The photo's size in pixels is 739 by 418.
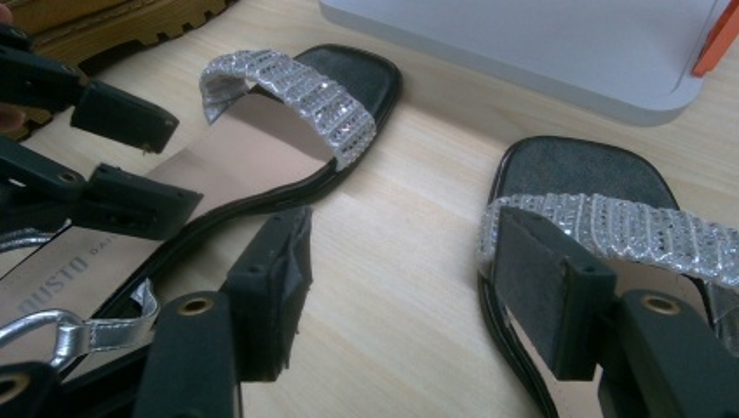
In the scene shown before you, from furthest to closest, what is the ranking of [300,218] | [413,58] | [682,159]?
[413,58]
[682,159]
[300,218]

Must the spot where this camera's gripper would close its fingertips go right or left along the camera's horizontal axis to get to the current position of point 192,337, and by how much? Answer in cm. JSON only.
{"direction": "left", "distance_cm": 3.7}

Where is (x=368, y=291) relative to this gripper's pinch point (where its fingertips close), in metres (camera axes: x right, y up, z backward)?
(-0.009, -0.033, -0.069)

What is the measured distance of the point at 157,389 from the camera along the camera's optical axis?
0.166 feet

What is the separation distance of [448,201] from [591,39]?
0.402ft

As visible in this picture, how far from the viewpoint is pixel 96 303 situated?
0.156 metres

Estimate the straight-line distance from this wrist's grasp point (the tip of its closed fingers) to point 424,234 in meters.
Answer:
0.079

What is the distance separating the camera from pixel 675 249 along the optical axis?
0.396 feet

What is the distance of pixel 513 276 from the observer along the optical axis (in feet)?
0.308

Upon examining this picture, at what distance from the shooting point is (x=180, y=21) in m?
0.275

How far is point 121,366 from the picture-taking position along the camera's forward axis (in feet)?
0.206

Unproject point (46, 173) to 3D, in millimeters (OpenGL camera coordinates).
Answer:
(-101, 11, -118)

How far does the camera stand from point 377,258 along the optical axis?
18.7 centimetres

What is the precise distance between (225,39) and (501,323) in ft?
0.851

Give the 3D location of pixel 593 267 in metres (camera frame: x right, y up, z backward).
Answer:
(0.043, -0.011, -0.072)

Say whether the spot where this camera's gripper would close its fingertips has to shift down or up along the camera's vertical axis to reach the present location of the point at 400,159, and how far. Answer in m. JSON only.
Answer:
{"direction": "up", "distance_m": 0.034}

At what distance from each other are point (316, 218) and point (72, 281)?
4.30 inches

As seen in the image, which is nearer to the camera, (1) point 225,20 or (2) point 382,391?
(2) point 382,391

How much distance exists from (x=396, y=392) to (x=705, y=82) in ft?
0.746

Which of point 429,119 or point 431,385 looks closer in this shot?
point 431,385

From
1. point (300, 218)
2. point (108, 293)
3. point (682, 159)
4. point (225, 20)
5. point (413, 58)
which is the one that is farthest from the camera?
point (225, 20)

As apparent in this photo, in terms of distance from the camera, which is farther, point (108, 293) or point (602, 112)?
point (602, 112)

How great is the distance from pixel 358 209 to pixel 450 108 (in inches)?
3.17

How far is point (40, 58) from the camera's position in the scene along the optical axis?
0.505 ft

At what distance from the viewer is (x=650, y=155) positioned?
0.190m

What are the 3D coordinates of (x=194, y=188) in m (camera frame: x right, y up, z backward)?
(-0.090, 0.010, -0.196)

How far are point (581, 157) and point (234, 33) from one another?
24.2cm
